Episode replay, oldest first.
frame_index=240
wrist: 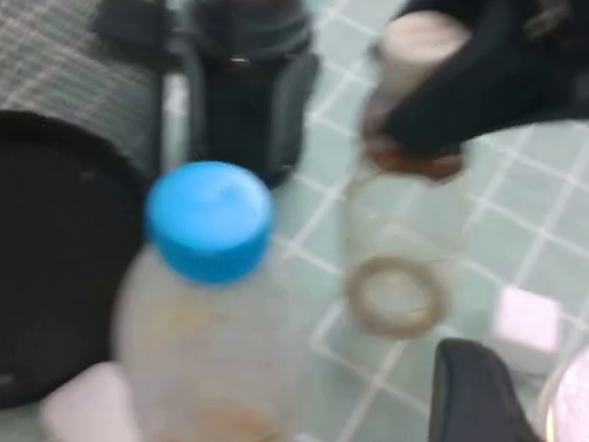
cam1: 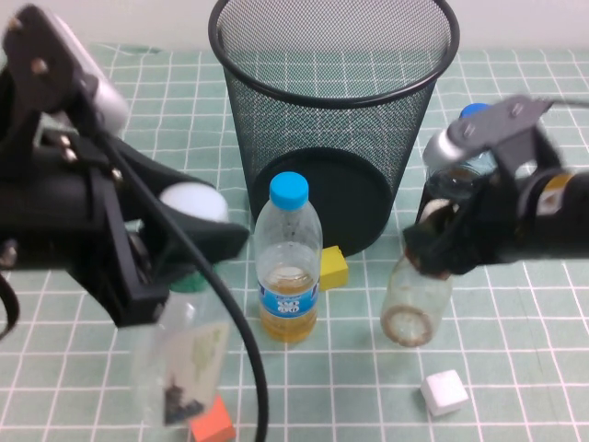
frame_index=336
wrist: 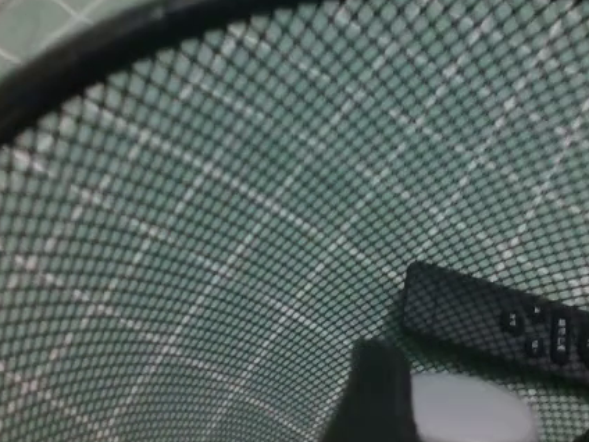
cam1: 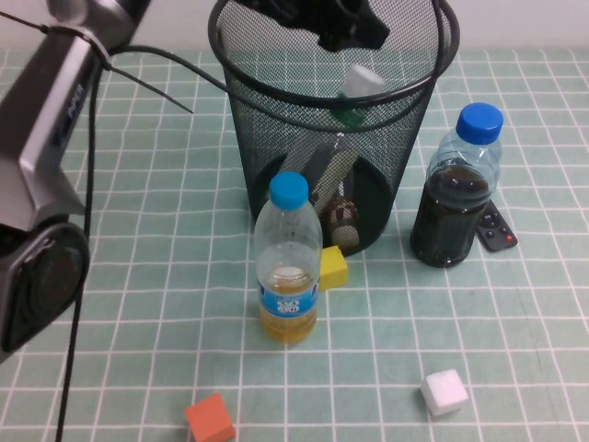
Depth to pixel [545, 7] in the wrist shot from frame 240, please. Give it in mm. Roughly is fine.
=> 243
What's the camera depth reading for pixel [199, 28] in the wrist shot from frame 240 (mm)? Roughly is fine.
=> 400
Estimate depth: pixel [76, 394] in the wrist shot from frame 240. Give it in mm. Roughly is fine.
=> 391
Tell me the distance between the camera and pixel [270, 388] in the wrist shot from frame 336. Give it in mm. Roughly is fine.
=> 384
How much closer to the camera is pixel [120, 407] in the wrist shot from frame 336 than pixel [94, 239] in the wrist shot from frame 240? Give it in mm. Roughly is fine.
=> 68
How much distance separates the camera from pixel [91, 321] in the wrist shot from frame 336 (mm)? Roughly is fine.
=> 390
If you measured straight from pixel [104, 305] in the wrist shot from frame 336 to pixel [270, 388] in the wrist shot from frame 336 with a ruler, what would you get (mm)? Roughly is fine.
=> 87
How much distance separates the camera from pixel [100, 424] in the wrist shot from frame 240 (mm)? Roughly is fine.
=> 384
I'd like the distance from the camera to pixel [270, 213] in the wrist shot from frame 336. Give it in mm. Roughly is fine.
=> 429
